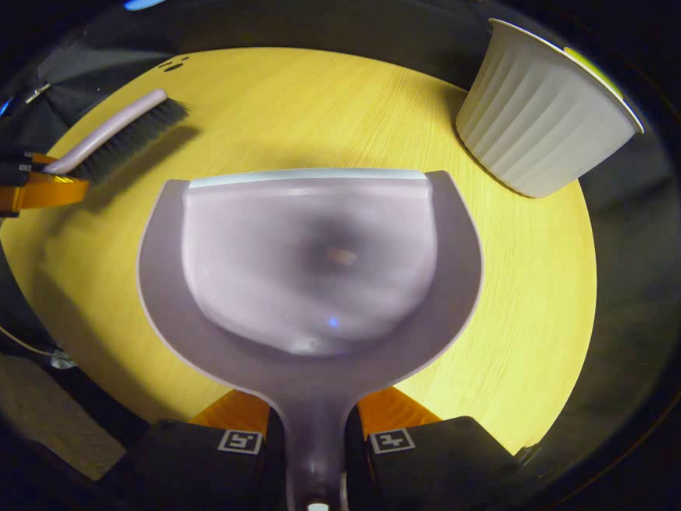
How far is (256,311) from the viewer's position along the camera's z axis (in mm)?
157

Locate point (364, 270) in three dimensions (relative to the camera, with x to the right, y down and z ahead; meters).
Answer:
(0.017, 0.012, 0.171)

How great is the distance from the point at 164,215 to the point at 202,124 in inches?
7.86

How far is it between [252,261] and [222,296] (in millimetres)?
35

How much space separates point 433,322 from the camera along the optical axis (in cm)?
14.4

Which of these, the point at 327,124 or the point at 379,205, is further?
the point at 327,124

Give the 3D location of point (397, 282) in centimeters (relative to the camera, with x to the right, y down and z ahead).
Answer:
(4.0, 2.1, 17.0)

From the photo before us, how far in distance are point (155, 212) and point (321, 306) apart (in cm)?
14.0

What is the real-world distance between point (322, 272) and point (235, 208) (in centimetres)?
8.2

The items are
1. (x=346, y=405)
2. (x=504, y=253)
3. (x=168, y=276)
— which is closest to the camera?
(x=346, y=405)

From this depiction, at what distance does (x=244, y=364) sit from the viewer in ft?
0.407

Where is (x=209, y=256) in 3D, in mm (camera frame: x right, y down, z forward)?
(-93, 0, 162)

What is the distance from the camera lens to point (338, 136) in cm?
25.2

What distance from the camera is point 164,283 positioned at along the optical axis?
13.3cm

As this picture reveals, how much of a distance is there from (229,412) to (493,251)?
0.876 feet

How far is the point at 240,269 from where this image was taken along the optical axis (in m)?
0.163

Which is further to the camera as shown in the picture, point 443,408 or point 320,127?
point 320,127

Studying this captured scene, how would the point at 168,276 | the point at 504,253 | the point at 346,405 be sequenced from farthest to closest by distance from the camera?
1. the point at 504,253
2. the point at 168,276
3. the point at 346,405

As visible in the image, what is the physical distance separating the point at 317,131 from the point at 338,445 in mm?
305

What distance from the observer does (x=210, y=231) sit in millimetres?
165

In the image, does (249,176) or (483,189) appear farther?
(483,189)

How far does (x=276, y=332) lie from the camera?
15.4 cm

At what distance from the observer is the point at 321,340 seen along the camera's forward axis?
15.5 cm
